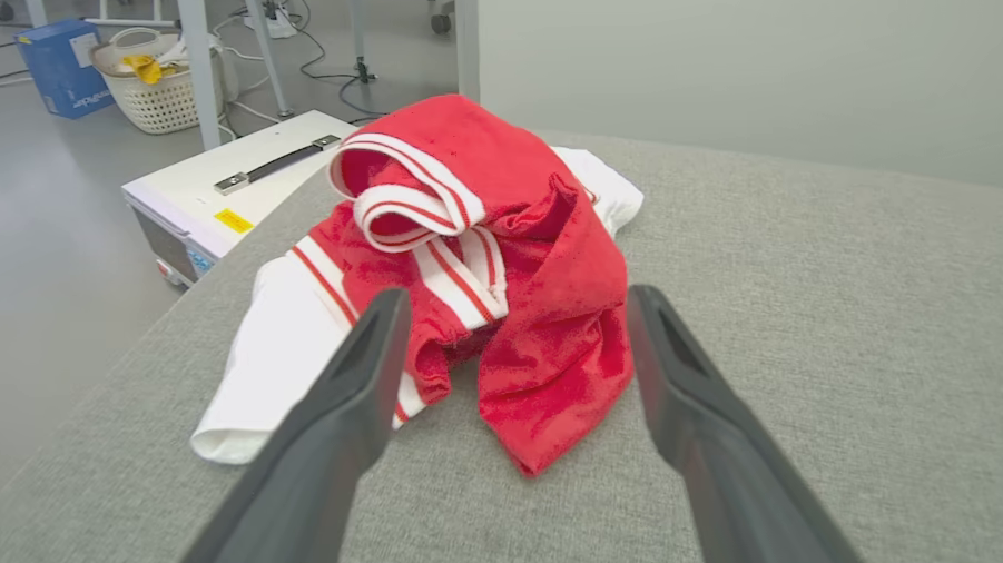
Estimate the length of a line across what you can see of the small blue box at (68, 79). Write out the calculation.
Actual size ≈ 18.8 cm
Edge pixels: (53, 24), (79, 116)
Size in pixels = √((79 - 53)² + (116 - 24)²) = 96 px
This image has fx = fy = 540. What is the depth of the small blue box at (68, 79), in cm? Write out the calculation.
Distance from the camera = focal length × actual size / size in pixels = 540 × 18.8 / 96 = 105.8 cm
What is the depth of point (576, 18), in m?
0.596
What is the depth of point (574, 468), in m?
0.199
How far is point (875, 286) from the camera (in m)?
0.278
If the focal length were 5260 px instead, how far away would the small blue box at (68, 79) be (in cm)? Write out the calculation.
Distance from the camera = focal length × actual size / size in pixels = 5260 × 18.8 / 96 = 1030.1 cm
